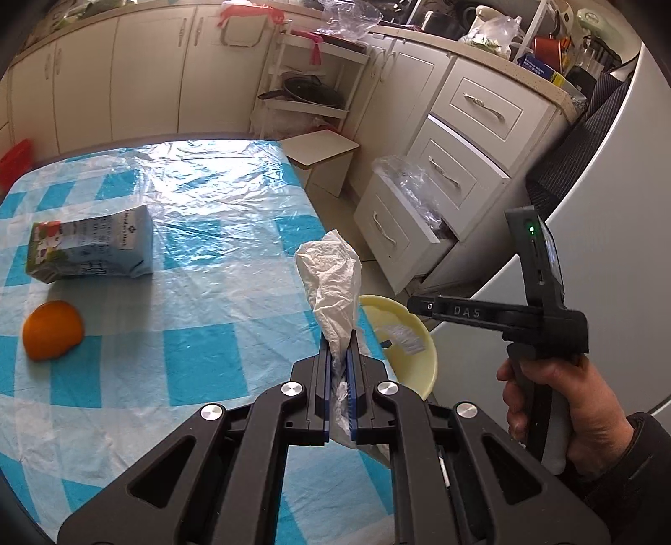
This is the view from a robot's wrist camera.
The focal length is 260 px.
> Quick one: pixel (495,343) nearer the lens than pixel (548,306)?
no
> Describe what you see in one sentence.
A black gripper holds a crumpled white tissue or piece of paper beside a table with a blue and white checked cover, with a carton and an orange fruit on it, while a person's hand holds a black device in a kitchen.
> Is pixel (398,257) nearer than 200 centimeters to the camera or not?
yes
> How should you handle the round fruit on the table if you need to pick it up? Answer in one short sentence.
Grip it gently around its sides so it isn't squashed and doesn't roll away.
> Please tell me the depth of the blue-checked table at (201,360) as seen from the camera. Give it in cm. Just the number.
14.9
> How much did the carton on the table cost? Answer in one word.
Unknown
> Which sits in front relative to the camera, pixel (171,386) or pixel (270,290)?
pixel (171,386)
